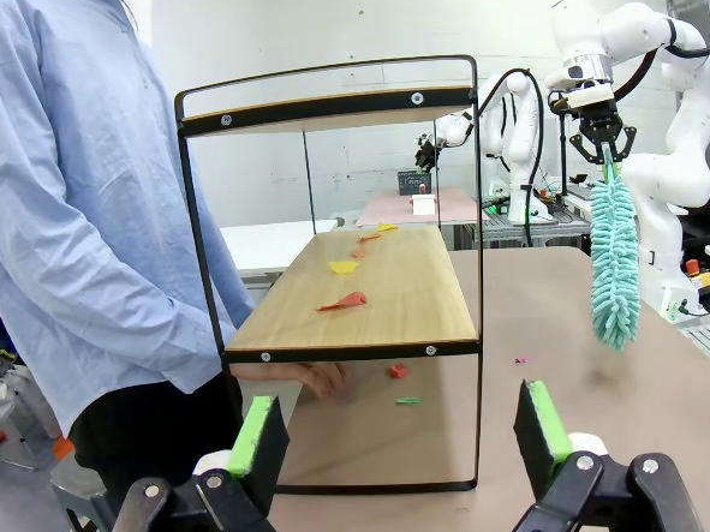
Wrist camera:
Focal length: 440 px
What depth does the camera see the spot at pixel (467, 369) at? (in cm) 56.6
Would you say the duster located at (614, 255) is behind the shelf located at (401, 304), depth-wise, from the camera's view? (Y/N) Y
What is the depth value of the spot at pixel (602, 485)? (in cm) 8.1
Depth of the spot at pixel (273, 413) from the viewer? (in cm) 13.1
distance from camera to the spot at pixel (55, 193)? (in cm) 34.7
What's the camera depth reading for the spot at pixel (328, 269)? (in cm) 50.9
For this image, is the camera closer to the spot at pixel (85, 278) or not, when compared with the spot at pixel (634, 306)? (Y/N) Y
